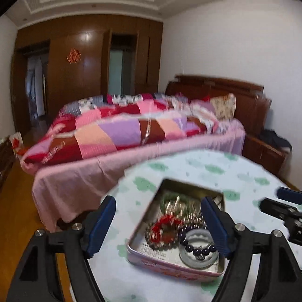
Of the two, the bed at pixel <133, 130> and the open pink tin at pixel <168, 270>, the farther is the bed.
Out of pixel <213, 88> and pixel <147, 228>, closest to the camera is pixel <147, 228>.
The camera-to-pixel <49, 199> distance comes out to 61.5 centimetres.
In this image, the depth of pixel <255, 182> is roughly 37.2 centimetres.
